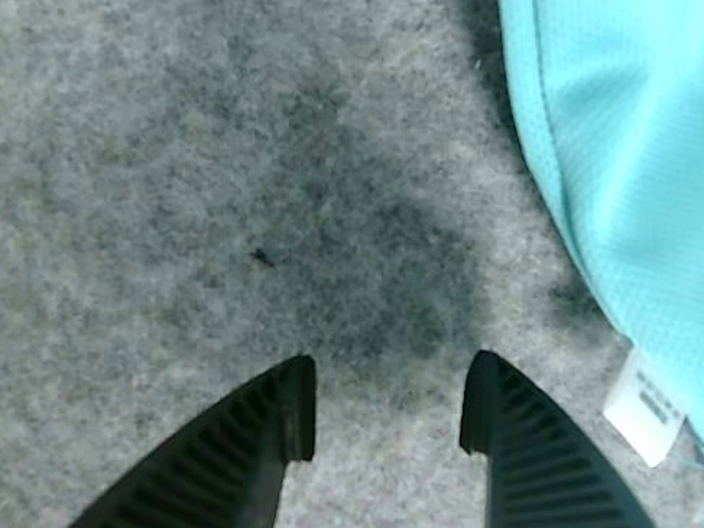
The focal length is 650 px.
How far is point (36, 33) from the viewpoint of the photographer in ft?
0.43

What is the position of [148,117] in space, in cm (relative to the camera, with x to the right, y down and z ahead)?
(-4.1, -2.9, 13.3)

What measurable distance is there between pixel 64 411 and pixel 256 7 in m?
0.09

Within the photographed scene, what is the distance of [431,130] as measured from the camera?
0.446ft

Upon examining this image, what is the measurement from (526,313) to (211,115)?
7.7 centimetres

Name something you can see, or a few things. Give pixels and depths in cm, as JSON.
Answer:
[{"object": "small white care tag", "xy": [641, 405], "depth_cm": 13.8}]

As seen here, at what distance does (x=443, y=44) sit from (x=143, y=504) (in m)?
0.10

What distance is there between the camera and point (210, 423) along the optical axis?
104mm

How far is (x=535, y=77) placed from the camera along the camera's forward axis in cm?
12.8

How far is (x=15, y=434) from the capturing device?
5.19 inches

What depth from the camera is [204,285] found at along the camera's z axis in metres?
0.13

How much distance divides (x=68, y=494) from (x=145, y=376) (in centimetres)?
2.7

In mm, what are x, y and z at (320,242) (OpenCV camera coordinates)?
(-7, -4, 135)

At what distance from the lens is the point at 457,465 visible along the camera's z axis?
0.446 feet

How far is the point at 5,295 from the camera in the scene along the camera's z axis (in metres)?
0.13
